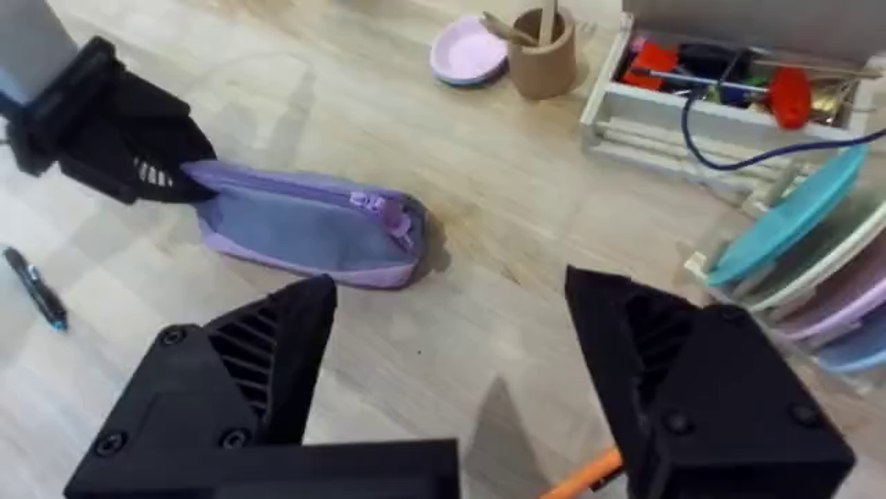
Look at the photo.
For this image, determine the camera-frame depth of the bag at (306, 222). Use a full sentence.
In camera coordinates, the bag at (306, 222) has a depth of 14.7 in.
